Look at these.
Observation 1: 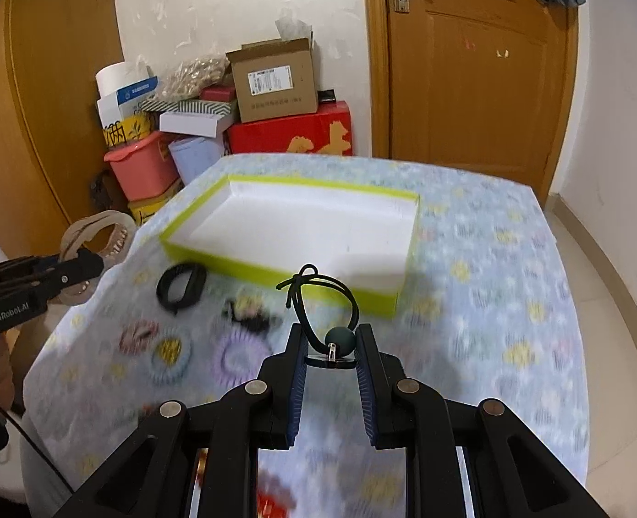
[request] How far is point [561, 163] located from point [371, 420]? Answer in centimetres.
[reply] 150.5 cm
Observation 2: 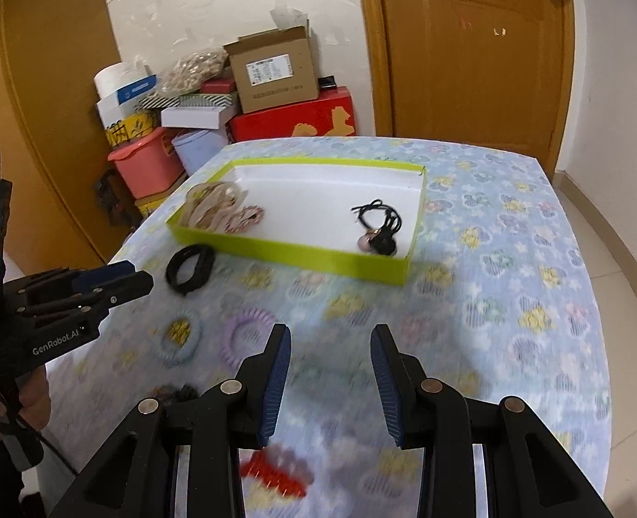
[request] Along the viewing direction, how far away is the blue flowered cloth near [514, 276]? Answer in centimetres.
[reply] 20.8 cm
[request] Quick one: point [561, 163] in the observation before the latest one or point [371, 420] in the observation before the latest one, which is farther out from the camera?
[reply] point [561, 163] in the observation before the latest one
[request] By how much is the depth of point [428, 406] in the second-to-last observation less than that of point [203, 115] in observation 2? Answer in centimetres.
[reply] 64.2 cm
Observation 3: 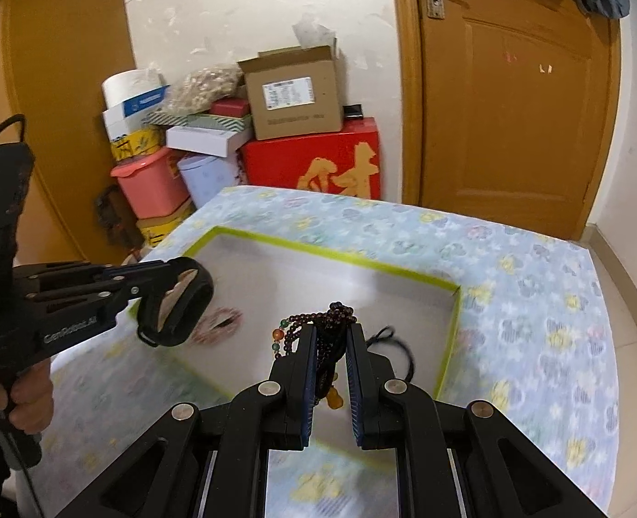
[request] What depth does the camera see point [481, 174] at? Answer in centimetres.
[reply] 83.7 cm
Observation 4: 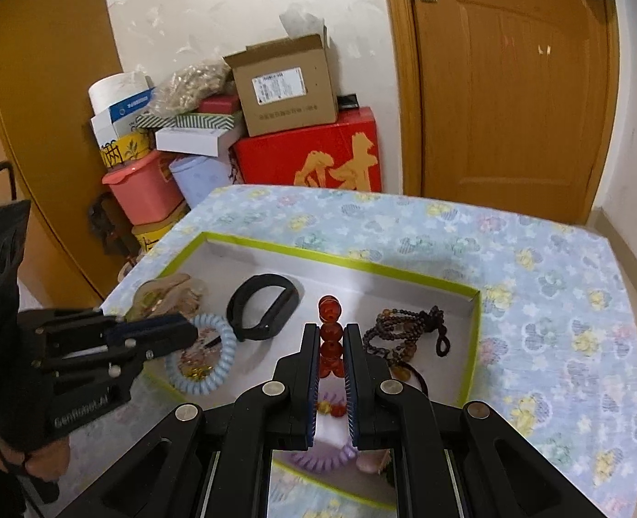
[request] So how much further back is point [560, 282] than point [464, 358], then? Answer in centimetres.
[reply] 3.0 cm
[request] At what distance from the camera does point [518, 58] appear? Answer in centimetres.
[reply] 52.1 cm
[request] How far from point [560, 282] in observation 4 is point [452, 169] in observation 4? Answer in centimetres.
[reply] 75.4 cm
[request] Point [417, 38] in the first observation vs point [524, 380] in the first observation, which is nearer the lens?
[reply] point [524, 380] in the first observation
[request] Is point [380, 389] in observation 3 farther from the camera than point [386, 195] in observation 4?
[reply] no
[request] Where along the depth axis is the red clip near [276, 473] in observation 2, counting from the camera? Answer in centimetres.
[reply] 13.7 cm
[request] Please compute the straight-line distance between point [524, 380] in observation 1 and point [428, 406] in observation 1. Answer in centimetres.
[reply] 17.9 cm
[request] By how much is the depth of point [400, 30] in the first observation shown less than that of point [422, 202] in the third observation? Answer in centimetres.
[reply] 29.5 cm
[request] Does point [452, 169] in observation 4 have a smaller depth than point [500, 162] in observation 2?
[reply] no
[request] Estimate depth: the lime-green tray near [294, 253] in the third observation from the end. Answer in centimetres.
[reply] 24.5 cm
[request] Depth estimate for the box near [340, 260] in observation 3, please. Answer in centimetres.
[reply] 26.0 cm
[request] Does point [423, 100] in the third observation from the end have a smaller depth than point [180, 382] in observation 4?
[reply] no
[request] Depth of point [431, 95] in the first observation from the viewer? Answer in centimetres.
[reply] 81.7 cm
